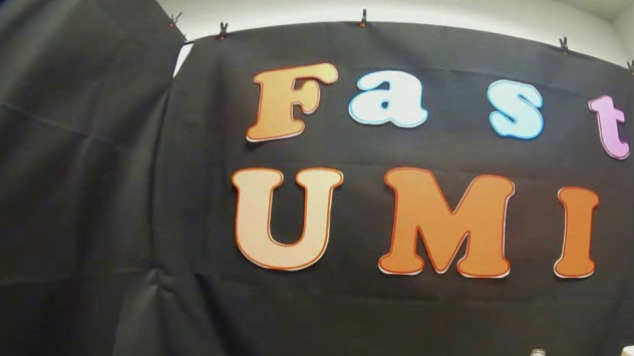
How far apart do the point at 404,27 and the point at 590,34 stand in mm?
1052

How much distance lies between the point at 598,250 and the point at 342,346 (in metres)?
0.828

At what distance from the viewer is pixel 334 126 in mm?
938

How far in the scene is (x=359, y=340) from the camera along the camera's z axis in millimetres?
720

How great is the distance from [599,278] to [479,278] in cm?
41.7

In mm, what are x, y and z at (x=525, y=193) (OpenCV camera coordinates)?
(575, 25, 762)

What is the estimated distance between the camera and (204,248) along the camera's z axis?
0.886 metres

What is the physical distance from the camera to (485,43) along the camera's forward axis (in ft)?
3.223

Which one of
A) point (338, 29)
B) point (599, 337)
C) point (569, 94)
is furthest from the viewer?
point (338, 29)

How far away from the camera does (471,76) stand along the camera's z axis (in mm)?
929

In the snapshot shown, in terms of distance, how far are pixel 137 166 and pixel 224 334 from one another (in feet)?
1.980

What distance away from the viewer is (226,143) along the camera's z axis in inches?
39.21

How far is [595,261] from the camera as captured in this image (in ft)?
2.127

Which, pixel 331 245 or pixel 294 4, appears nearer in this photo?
pixel 331 245

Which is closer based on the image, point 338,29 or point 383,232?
point 383,232

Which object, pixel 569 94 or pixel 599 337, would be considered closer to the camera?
pixel 599 337

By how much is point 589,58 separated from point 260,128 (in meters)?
1.346

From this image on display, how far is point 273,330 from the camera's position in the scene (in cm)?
77.2

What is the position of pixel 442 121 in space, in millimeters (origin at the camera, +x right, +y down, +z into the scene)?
(359, -200, 886)

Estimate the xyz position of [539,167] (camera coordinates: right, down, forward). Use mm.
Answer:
(639, -64, 780)

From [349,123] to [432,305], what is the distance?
2.037 ft

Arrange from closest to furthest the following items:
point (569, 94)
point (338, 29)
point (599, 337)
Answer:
point (599, 337), point (569, 94), point (338, 29)

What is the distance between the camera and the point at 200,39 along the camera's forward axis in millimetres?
1207
